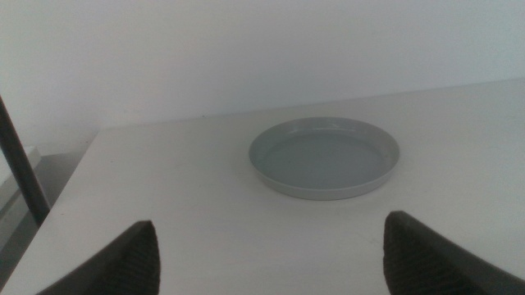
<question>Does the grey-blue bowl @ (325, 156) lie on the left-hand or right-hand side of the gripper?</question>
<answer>Pretty sure it's right.</answer>
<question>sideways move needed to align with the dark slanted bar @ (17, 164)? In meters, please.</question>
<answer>Maybe 0.263 meters left.</answer>
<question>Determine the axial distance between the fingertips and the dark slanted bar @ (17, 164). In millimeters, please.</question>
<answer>The dark slanted bar @ (17, 164): 263 millimeters.</answer>
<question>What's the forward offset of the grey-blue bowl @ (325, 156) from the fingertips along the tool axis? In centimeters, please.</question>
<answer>35.5 centimeters more.</answer>
